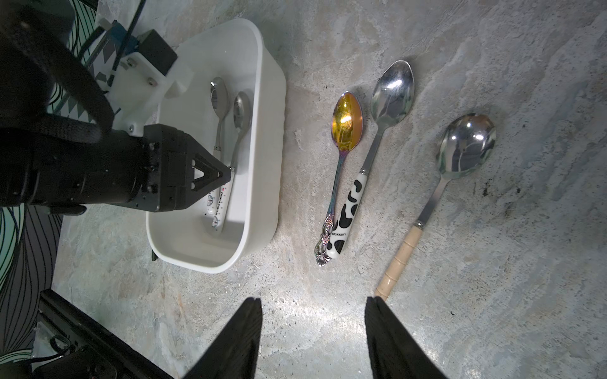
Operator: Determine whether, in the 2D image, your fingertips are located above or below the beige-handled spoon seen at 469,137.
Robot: below
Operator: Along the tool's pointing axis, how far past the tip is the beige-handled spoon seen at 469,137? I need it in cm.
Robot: about 9.3 cm
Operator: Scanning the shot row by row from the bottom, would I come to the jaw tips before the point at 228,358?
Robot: no
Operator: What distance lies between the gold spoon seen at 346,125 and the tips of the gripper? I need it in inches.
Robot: about 6.1 in
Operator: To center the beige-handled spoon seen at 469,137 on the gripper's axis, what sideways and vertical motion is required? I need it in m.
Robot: right 0.118 m; up 0.049 m
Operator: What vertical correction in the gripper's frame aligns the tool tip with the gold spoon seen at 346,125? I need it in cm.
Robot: up 4.7 cm
